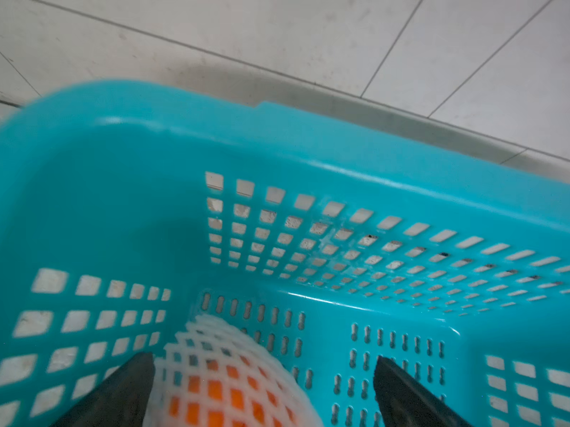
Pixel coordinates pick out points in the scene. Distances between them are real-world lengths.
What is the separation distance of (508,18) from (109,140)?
14.2 centimetres

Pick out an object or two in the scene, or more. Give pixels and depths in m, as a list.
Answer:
- blue basket [120,148]: 0.065 m

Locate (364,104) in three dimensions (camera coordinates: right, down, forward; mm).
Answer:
(41, -53, 131)

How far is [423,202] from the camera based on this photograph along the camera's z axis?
7.5cm

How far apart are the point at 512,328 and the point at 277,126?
172 millimetres

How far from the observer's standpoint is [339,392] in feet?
0.473

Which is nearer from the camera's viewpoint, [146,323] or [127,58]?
[146,323]

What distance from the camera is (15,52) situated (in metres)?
0.140

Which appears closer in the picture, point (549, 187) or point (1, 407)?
point (1, 407)

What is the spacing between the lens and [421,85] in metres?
0.120

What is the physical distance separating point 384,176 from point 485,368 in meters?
0.162

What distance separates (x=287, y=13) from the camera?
0.104 m

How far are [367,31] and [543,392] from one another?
0.189 metres

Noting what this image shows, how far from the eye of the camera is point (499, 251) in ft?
0.306

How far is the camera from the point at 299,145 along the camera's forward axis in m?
0.068

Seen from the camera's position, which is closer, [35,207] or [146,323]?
[35,207]

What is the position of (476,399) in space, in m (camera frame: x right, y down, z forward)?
(0.118, 0.108, 0.152)

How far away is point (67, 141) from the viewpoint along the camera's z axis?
0.058 m
